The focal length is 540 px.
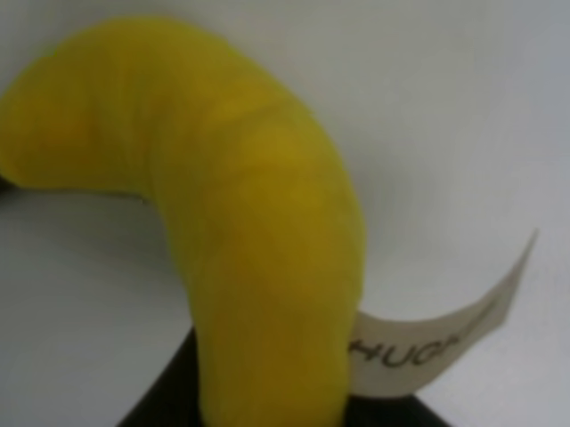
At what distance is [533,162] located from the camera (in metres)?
0.167

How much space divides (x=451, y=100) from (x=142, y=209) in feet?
0.334

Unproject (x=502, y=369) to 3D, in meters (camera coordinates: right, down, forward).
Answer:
(0.066, 0.045, 0.171)

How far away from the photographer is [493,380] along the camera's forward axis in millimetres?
171

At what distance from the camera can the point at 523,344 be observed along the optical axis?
17.0 centimetres

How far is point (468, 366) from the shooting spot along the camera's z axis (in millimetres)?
172

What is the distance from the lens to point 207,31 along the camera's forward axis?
0.162 m

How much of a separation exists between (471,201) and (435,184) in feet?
0.039

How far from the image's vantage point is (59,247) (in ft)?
0.568

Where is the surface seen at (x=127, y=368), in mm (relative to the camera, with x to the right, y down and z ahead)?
(-51, 45, 172)

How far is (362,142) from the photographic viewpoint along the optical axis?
16.8 cm

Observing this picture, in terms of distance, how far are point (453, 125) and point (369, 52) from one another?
34 millimetres

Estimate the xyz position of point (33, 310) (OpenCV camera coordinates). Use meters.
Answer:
(-0.080, 0.027, 0.172)

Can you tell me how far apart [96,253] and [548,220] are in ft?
0.459

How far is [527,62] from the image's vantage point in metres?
0.166

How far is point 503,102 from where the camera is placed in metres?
0.167

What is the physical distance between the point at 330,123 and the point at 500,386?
0.097 meters

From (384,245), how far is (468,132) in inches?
1.68
